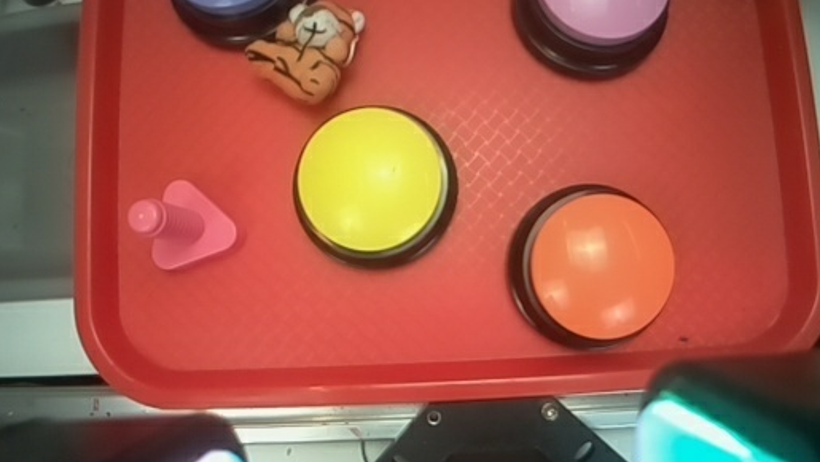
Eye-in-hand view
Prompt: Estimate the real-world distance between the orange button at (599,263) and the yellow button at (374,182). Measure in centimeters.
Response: It's about 11.8cm.

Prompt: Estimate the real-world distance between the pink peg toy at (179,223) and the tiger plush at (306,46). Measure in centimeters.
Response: It's about 11.3cm.

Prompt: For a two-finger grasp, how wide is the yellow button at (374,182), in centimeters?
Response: I'd estimate 8.1cm.

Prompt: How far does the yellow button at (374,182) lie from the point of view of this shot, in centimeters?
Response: About 25.9cm.

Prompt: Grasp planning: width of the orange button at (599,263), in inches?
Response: It measures about 2.9in.

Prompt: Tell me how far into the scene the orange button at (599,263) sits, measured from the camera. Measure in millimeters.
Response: The depth is 258mm.

